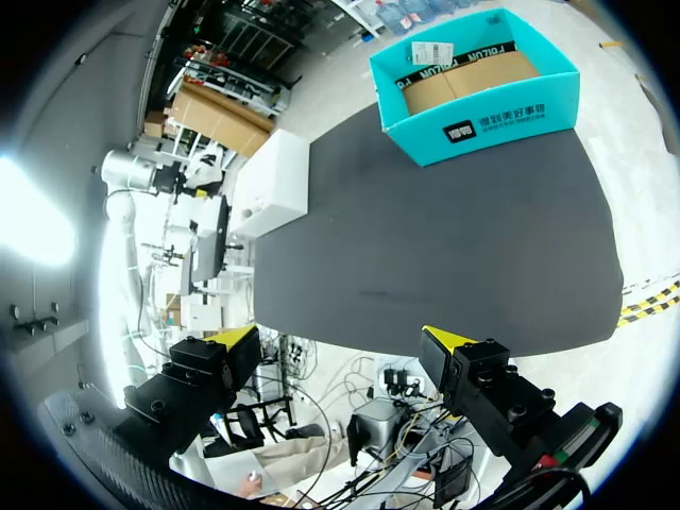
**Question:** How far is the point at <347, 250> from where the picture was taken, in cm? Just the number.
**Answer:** 59

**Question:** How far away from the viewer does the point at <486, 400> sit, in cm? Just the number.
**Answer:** 6

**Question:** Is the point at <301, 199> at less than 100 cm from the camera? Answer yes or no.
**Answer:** Yes

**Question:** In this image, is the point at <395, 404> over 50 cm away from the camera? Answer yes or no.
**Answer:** Yes

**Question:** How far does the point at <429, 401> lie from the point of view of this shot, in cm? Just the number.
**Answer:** 92

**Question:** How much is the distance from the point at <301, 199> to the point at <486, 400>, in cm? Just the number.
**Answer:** 73

